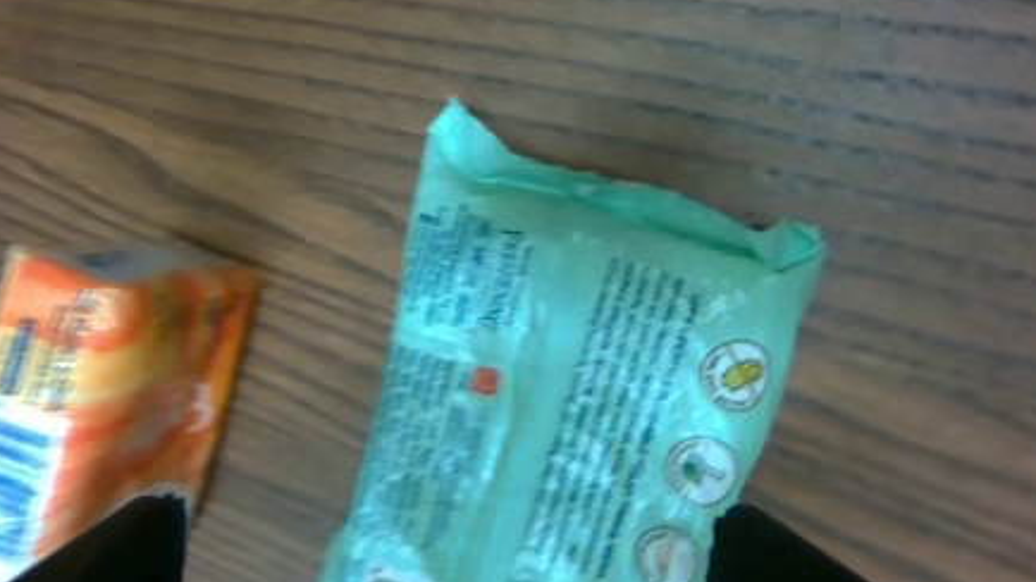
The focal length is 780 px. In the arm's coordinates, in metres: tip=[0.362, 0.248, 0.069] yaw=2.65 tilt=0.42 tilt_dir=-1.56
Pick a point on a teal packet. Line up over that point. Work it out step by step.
Teal packet: at (597, 318)
Spot straight below the gripper: (511, 421)
Gap right in the image ≈ 0.015 m
Gap up in the image ≈ 0.021 m
Image right, in the arm's axes = (cos(yaw), sin(yaw)) = (cos(2.65), sin(2.65)) = (-0.882, 0.472)
Image up, in the arm's axes = (-sin(yaw), cos(yaw)) = (-0.472, -0.882)
Move = gap right × image right + gap up × image up = 0.015 × (-0.882, 0.472) + 0.021 × (-0.472, -0.882) = (-0.023, -0.011) m
New position = tip + move = (0.362, 0.248) + (-0.023, -0.011) = (0.339, 0.237) m
Distance to move = √((-0.023)² + (-0.011)²) = 0.025 m
Lined up before the move (within 0.02 m)? 0.025 ≥ 0.02, so no
